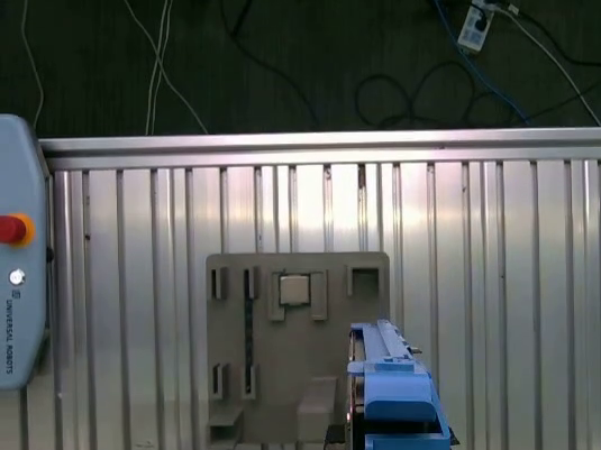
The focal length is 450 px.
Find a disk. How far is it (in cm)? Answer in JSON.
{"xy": [392, 410], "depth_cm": 11.8}
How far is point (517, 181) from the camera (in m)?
0.517
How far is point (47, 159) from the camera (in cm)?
51.2
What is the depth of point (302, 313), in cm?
50.5
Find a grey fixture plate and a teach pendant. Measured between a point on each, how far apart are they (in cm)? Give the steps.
Grey fixture plate: pixel (298, 338), depth ~ 50.6 cm
Teach pendant: pixel (17, 292), depth ~ 47.2 cm
Gap across the image ~ 30.2 cm
Depth gap = 50.6 - 47.2 = 3.4 cm
Straight-line distance = sqrt(gap across the image**2 + depth gap**2) = sqrt(30.2**2 + 3.4**2) = 30.4 cm
